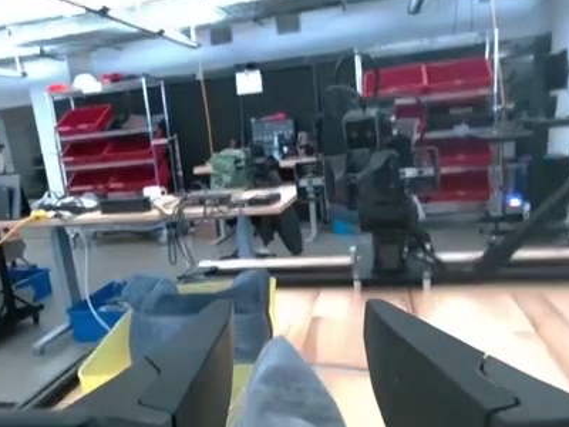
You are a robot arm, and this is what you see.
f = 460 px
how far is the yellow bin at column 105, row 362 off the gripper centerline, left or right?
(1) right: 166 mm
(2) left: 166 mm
(2) left: 166 mm
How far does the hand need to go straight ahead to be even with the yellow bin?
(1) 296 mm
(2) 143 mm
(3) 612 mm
(1) 296 mm
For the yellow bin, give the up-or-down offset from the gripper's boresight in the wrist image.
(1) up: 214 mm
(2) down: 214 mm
(2) down: 214 mm
